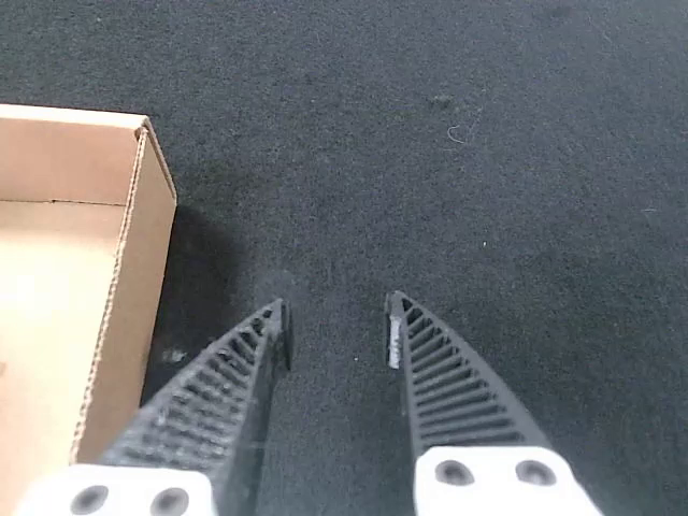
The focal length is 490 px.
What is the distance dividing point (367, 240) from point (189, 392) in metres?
0.127

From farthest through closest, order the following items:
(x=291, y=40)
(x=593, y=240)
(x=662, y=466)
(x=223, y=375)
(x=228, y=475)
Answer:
1. (x=291, y=40)
2. (x=593, y=240)
3. (x=662, y=466)
4. (x=223, y=375)
5. (x=228, y=475)

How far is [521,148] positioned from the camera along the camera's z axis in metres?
0.242

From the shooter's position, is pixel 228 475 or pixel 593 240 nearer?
pixel 228 475

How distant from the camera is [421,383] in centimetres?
10.1

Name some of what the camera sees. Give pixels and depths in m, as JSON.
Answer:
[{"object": "box", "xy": [119, 270], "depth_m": 0.133}]

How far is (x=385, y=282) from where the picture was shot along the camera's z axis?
0.203m

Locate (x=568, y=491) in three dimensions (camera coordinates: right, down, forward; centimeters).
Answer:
(3.5, 3.7, 7.5)

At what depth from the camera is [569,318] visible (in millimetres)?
202

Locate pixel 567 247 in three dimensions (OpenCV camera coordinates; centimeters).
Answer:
(10.2, -0.2, 21.7)

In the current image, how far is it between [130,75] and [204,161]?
0.219ft

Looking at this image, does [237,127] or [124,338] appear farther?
[237,127]

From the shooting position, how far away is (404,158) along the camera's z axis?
0.234 metres

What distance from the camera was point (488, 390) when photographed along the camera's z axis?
0.318 ft

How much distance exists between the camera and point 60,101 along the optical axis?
0.768ft

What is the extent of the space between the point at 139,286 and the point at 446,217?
0.438 feet

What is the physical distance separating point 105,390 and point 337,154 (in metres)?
0.147

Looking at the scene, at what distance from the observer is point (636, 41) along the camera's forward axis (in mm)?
288
